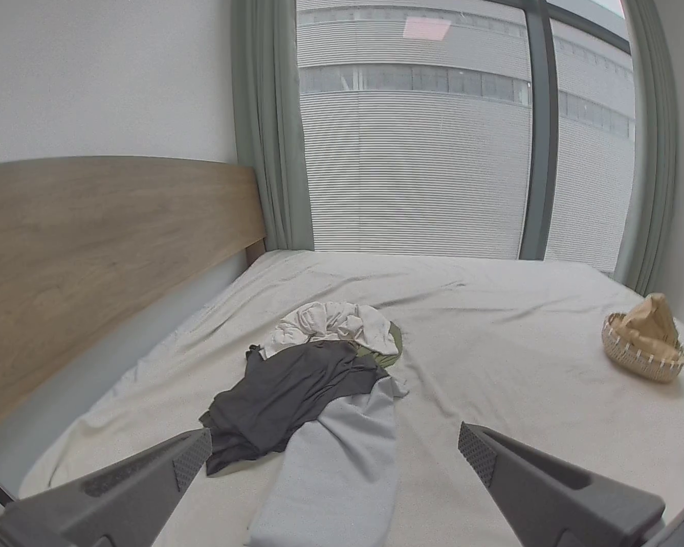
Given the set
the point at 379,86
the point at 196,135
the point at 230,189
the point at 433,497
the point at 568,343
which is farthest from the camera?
the point at 379,86

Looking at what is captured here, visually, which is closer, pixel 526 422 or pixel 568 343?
pixel 526 422

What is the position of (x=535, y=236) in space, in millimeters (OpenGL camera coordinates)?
(1154, 241, -1386)

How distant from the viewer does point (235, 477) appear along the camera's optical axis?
27.8 centimetres

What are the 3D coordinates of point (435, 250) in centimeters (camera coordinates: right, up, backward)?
(55.6, 14.0, -153.7)

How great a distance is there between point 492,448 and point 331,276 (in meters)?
1.002

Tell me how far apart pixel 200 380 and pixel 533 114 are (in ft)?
6.605

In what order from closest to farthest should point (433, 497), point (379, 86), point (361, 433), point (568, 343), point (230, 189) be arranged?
point (433, 497) → point (361, 433) → point (568, 343) → point (230, 189) → point (379, 86)

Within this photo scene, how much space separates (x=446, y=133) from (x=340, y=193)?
2.266 ft

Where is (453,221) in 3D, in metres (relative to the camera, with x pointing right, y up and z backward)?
(0.653, 0.311, -1.491)

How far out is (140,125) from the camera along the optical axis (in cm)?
61.6

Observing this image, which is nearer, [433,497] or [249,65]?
[433,497]

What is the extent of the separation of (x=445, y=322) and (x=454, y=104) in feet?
4.217

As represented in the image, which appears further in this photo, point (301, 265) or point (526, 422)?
point (301, 265)

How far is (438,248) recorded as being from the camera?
5.029ft

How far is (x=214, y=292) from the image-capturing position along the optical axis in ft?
3.308

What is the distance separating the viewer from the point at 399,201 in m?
1.482

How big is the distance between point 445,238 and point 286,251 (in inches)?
36.34

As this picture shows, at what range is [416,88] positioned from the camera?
1.294 meters

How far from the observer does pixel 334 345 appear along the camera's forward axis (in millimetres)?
535

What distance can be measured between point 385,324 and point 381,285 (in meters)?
0.322

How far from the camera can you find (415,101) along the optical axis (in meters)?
1.319

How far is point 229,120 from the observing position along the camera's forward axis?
1195 millimetres
